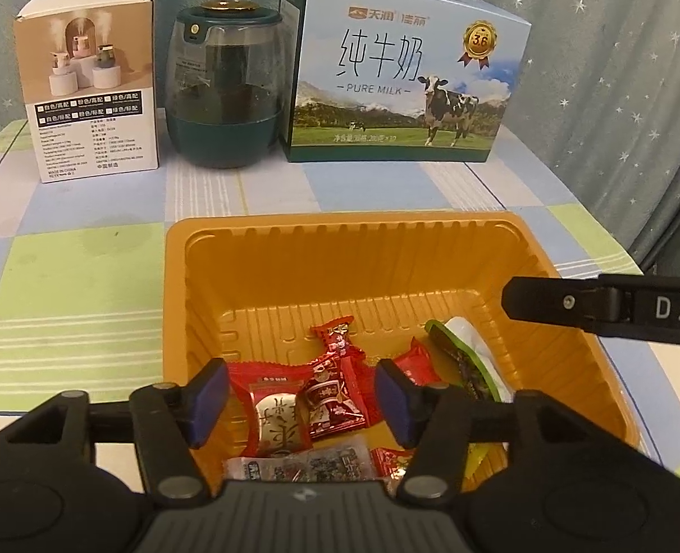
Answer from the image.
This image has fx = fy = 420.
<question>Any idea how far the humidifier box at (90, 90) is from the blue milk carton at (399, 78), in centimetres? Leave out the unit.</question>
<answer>31.4</answer>
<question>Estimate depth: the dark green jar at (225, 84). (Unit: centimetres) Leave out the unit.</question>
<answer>34.2</answer>
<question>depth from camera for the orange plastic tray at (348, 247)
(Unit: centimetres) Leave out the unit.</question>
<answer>28.9</answer>
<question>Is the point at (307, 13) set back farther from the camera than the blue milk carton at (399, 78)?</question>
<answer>Nope.</answer>
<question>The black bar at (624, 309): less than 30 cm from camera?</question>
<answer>Yep.</answer>
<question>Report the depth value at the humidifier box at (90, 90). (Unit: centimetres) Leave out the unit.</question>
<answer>31.0</answer>
